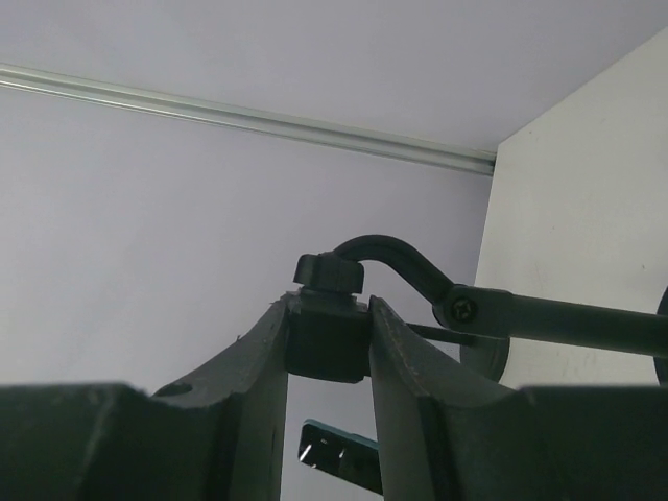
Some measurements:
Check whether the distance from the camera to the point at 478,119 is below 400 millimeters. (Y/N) N
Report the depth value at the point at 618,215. 297 millimeters
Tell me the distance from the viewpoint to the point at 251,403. 63 millimeters
